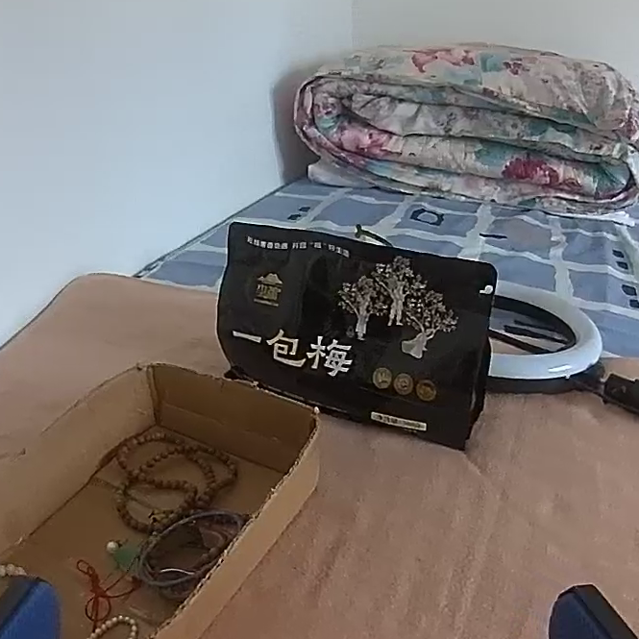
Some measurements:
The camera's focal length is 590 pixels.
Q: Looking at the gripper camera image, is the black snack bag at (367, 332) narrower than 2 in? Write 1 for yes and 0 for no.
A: 0
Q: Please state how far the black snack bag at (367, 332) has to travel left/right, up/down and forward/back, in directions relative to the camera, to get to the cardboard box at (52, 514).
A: 9.5 in left, then 5.6 in down, then 2.5 in back
